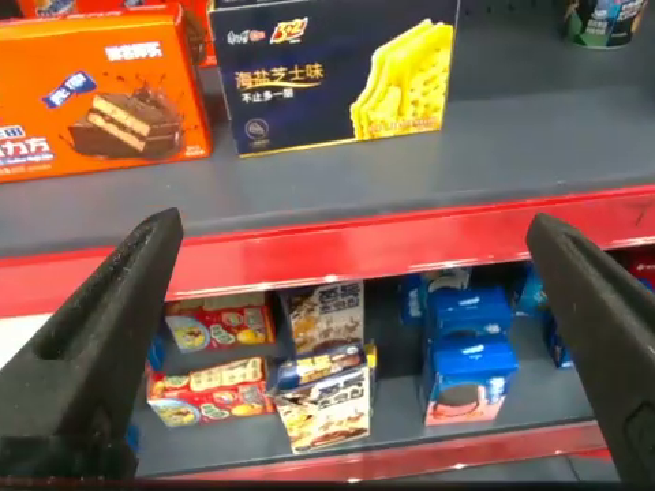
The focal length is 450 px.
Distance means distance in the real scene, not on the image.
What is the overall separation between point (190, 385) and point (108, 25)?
42.5 centimetres

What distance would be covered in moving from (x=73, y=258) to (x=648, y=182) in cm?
38.6

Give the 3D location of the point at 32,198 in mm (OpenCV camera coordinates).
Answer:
(-210, -34, 316)

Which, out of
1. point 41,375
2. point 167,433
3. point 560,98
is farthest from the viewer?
point 167,433

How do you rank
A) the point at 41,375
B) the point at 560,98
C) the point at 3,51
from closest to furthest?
the point at 41,375 → the point at 3,51 → the point at 560,98

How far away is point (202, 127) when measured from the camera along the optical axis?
0.324 metres

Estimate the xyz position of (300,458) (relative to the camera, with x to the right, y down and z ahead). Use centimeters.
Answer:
(-3.4, 27.6, 57.8)

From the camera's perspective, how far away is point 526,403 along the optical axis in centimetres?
62.2

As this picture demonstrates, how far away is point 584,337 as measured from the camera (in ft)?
0.318

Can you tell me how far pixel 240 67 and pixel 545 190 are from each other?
0.218 m

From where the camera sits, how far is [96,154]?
0.324 meters

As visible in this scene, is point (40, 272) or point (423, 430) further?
point (423, 430)

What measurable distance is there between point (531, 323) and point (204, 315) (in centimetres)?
49.5

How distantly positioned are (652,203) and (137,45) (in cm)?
35.2

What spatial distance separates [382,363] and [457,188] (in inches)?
16.87

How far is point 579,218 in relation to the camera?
0.306 metres

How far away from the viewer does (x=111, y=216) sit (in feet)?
0.976

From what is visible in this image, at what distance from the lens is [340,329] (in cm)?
63.6

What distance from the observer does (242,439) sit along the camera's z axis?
595mm

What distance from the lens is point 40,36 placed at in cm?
26.8

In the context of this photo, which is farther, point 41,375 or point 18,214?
point 18,214

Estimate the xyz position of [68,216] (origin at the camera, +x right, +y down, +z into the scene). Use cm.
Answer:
(-17.4, -2.0, 30.0)

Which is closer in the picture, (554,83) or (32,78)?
(32,78)
